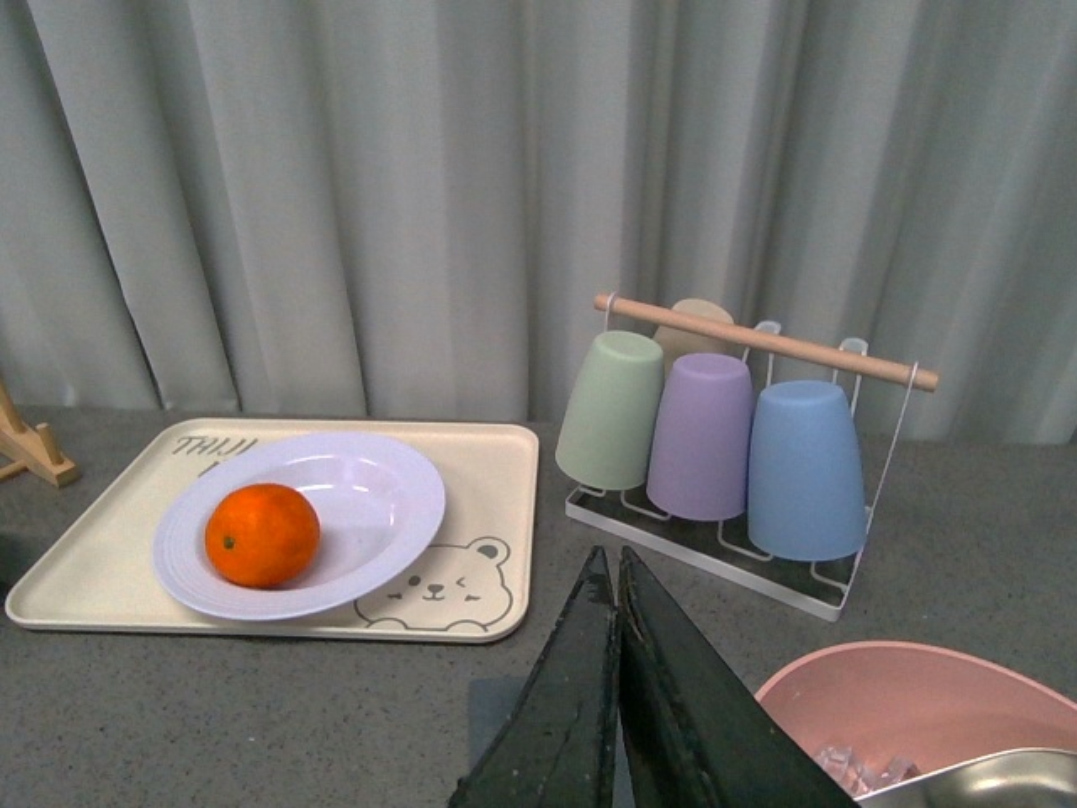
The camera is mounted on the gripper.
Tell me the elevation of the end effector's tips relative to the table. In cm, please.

30.1

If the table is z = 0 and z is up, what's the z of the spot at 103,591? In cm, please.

0.0

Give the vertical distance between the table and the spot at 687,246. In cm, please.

18.4

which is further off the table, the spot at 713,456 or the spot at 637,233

spot at 637,233

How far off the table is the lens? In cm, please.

37.1

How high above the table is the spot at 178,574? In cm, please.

3.6

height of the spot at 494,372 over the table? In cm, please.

5.7

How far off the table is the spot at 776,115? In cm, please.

30.3

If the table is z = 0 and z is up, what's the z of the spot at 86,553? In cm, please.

0.0

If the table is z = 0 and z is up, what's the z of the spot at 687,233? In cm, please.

19.6

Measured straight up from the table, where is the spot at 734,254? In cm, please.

18.2

